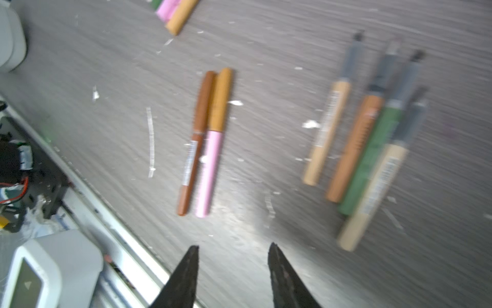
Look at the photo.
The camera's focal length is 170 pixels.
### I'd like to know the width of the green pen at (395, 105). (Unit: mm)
12 mm

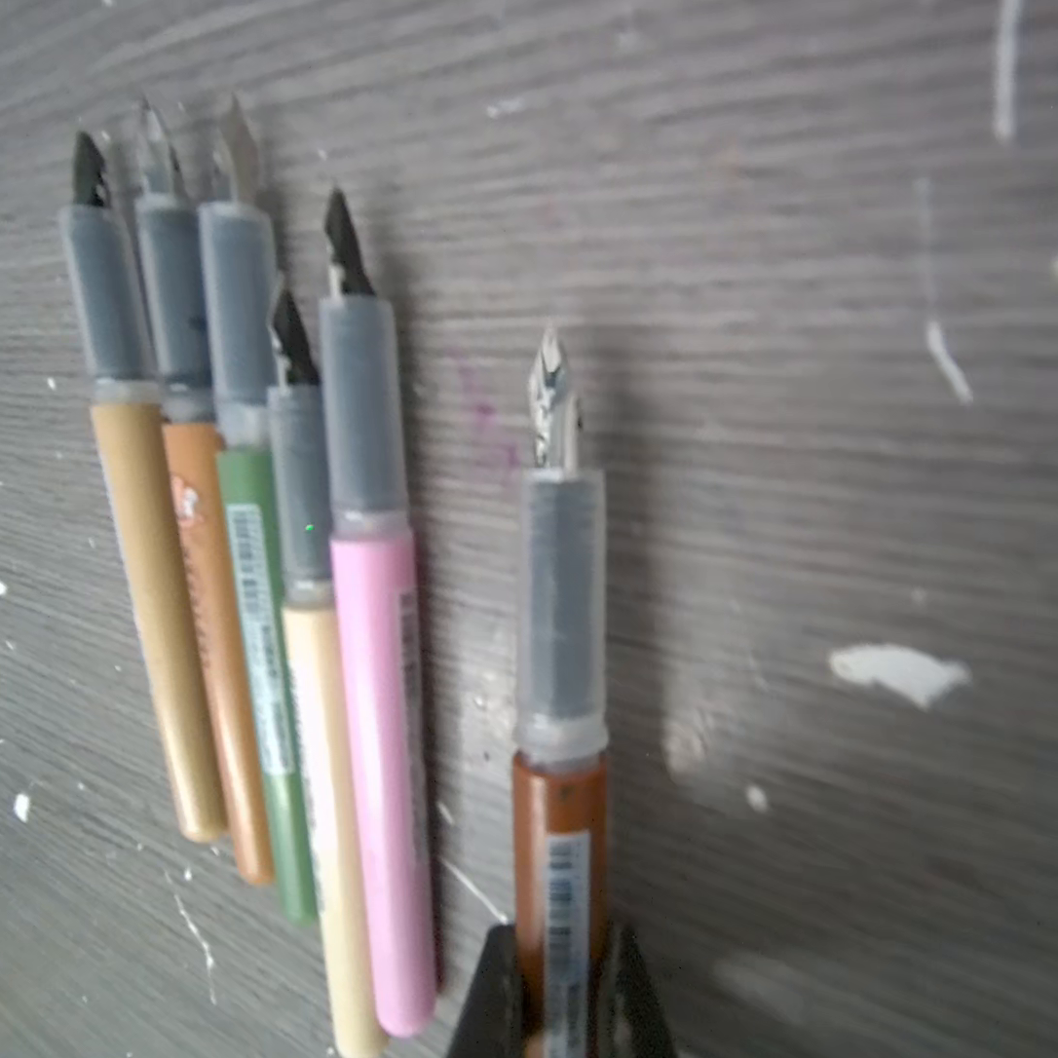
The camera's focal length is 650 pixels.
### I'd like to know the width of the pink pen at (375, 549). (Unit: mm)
12 mm

